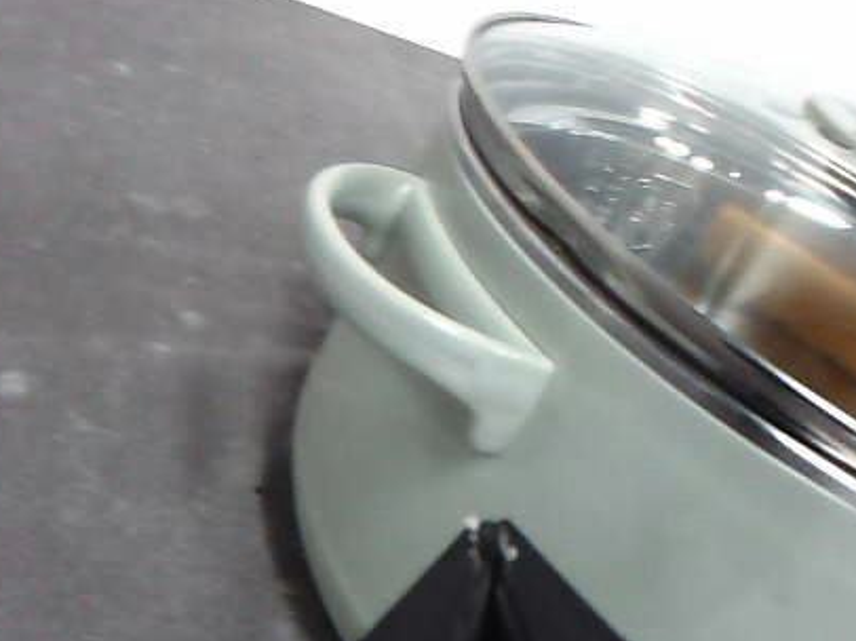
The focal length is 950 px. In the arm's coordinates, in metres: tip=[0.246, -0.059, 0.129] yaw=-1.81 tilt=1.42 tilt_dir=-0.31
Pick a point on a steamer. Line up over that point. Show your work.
Steamer: pixel (646, 504)
Spot straight below the gripper: below the picture
Error right in the picture ≈ 0.036 m
Error up in the picture ≈ 0.041 m
Picture right, in the arm's axes = (cos(yaw), sin(yaw)) = (cos(-1.81), sin(-1.81)) = (-0.237, -0.972)
Picture up, in the arm's axes = (-sin(yaw), cos(yaw)) = (0.972, -0.237)
Move = error right * picture right + error up * picture up = 0.036 * (-0.237, -0.972) + 0.041 * (0.972, -0.237) = (0.031, -0.045) m
Target = tip + move = (0.246, -0.059) + (0.031, -0.045) = (0.277, -0.104) m
Length of the move = sqrt(0.031^2 + (-0.045)^2) = 0.055 m
Lined up before moving (within 0.02 m)? 0.055 >= 0.02, so no
